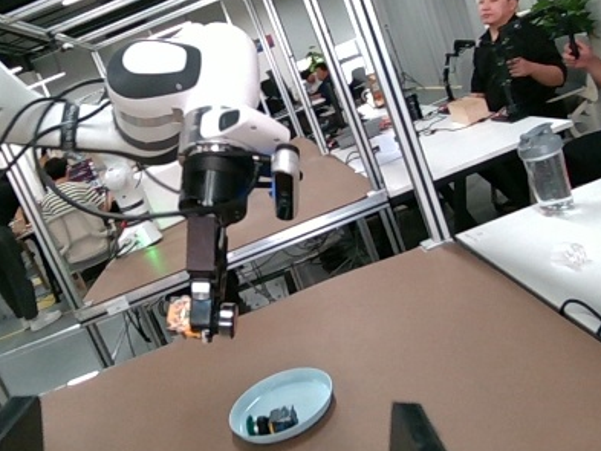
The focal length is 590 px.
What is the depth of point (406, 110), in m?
1.379
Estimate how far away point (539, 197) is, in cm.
136.7
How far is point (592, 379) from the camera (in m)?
0.772
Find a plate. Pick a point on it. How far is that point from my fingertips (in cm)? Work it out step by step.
Where the fingertips would meet: pixel (221, 413), depth ≈ 16.4 cm
Plate: pixel (303, 387), depth ≈ 100.8 cm
Forward = object depth - fingertip depth = 100.8 - 16.4 = 84.4 cm
Right of the fingertips ≈ 8.4 cm
Down from the fingertips ≈ 26.3 cm
Straight-line distance = √(forward² + right² + down²) = √(84.4² + 8.4² + 26.3²) = 88.8 cm
